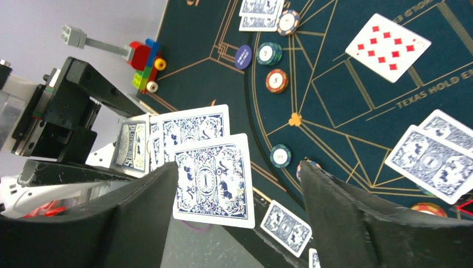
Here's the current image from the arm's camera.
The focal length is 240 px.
Select true or false: in the wrist camera view, the gripper is to the left of the top card at (386, 47).
(1) false (2) true

2

From the camera's view, to sweep the top card at (386, 47) away from the gripper, do you sweep to the left?
(1) yes (2) no

2

